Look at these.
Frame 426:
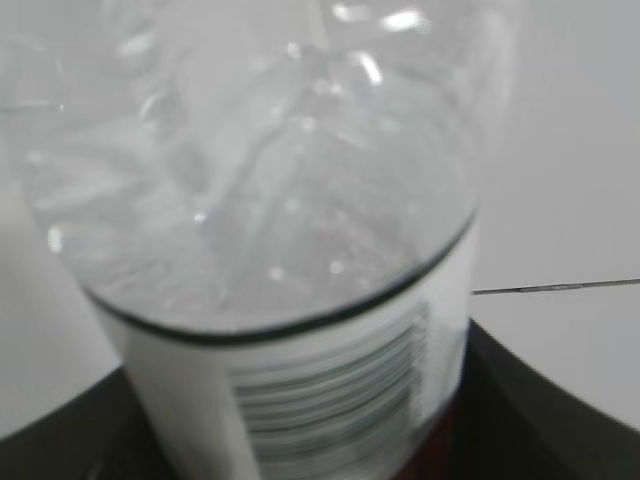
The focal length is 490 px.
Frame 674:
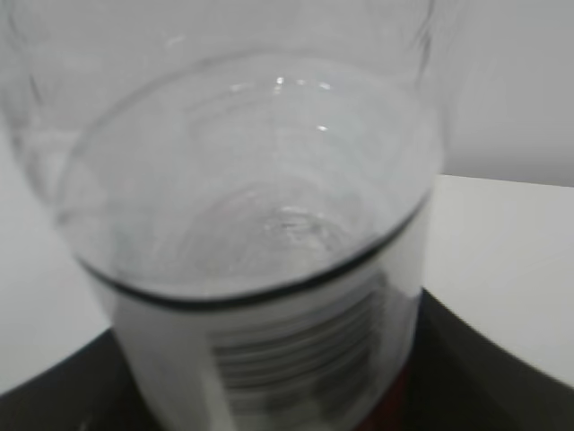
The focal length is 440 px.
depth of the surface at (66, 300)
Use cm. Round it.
29 cm.
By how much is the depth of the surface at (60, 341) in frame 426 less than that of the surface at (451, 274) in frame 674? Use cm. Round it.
7 cm.
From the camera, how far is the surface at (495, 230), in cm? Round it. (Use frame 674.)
32 cm.
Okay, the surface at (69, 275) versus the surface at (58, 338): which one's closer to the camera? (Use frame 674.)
The surface at (58, 338).
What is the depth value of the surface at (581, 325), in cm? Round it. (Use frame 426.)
38 cm.
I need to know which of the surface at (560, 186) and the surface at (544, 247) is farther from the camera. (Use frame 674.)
The surface at (560, 186).
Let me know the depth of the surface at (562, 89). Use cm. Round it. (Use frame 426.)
35 cm.
